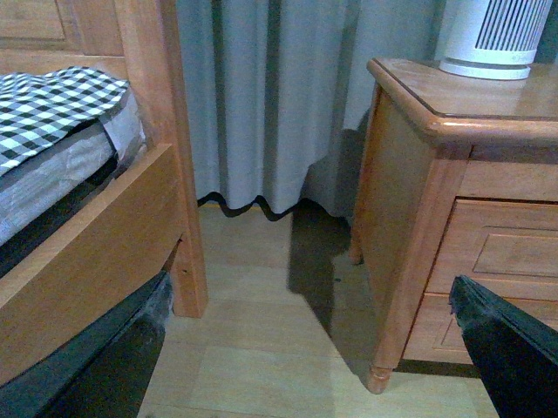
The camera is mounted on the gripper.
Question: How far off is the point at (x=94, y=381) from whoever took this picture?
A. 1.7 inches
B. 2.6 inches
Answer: B

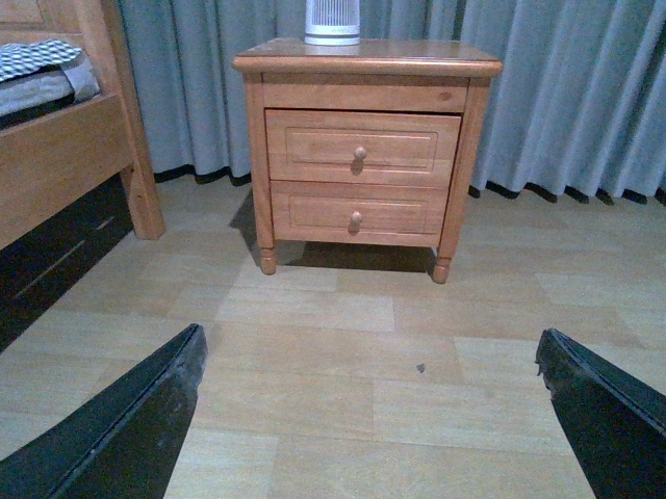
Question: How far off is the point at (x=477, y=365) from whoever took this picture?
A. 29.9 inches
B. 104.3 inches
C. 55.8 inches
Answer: A

